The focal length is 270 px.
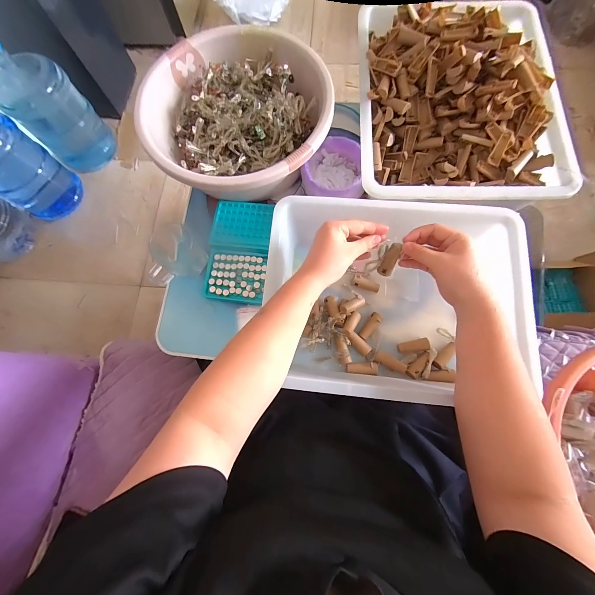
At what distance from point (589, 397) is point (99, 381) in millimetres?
910

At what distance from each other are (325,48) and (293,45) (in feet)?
4.235

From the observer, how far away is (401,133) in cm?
47.0

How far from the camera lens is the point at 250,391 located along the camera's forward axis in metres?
0.302

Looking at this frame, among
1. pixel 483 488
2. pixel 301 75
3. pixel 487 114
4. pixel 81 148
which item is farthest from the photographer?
pixel 81 148

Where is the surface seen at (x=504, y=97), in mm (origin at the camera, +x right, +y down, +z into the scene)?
(313, -303, 407)

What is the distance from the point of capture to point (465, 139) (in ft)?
1.446

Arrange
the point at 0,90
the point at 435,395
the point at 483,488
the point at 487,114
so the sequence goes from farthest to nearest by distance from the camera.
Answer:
the point at 0,90 → the point at 487,114 → the point at 435,395 → the point at 483,488

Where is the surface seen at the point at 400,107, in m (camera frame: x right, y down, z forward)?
(0.169, -0.311, 0.443)

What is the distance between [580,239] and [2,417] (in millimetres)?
1812

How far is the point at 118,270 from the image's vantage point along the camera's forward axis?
1144 millimetres

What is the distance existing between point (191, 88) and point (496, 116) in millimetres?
546

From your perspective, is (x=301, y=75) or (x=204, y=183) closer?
(x=204, y=183)

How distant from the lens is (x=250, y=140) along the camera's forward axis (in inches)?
19.83

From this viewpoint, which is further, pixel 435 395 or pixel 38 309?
pixel 38 309

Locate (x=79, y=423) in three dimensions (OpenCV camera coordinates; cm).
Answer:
(-42.6, 24.6, 52.5)

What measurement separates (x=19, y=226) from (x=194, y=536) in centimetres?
142.2

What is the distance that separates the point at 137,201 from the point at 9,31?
0.688 metres

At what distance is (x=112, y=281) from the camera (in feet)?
3.779

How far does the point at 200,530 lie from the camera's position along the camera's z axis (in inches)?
8.27

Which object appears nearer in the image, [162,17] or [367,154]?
[367,154]

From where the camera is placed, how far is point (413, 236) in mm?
373

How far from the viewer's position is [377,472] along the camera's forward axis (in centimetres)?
33.7
